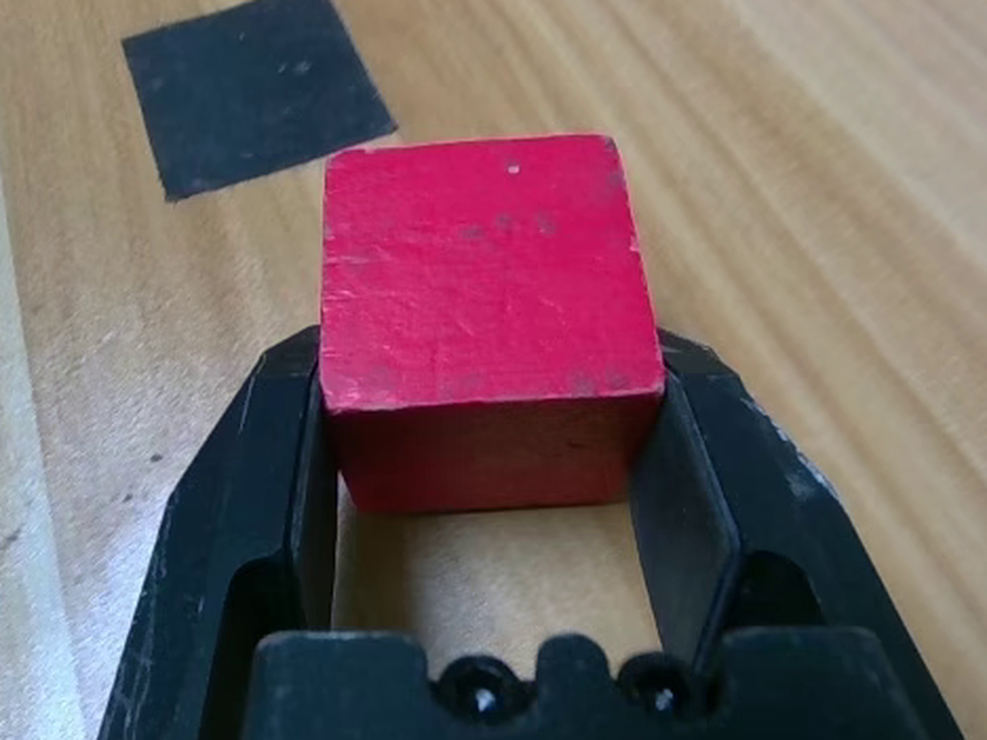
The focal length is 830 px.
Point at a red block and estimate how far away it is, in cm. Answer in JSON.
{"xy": [494, 374], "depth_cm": 9.6}
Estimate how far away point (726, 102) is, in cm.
16.8
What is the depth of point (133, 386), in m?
0.144
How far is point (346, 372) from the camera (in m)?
0.099
